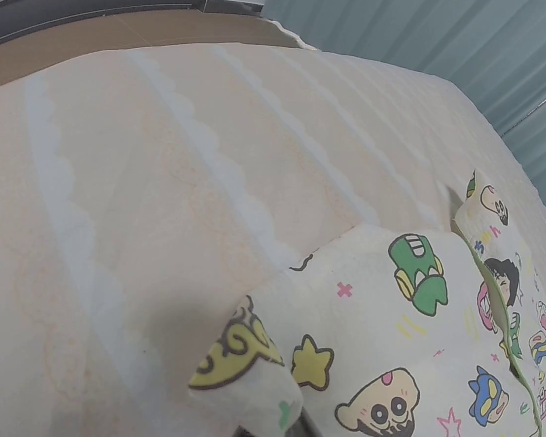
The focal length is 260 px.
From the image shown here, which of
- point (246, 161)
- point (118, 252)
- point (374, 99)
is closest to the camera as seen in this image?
point (118, 252)

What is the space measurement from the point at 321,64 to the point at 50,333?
0.36m

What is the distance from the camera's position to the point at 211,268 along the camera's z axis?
103 mm

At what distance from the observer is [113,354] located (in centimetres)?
7.1

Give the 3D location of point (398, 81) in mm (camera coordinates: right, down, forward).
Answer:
(228, -264, 431)

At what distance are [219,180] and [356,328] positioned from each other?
96 mm

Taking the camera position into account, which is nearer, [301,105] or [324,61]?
[301,105]

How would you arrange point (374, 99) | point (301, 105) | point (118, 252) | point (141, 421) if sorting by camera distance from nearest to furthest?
point (141, 421)
point (118, 252)
point (301, 105)
point (374, 99)

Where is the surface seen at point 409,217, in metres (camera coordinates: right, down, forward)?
(0.107, -0.004, 0.187)

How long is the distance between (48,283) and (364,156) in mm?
220

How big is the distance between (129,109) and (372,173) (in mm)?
174

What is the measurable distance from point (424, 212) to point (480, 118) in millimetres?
974

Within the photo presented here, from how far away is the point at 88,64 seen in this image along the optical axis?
0.491 ft

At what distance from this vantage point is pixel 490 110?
100.6 centimetres

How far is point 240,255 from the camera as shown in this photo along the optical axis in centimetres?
11.2

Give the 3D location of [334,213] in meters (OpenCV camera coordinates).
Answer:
(0.037, -0.004, 0.152)

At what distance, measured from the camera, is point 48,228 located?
0.09 m

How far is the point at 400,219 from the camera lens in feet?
0.59

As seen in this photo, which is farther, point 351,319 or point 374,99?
point 374,99

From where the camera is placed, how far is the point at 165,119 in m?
0.14

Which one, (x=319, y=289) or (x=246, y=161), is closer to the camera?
(x=319, y=289)

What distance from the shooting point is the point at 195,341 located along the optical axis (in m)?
0.08

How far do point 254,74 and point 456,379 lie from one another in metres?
0.27
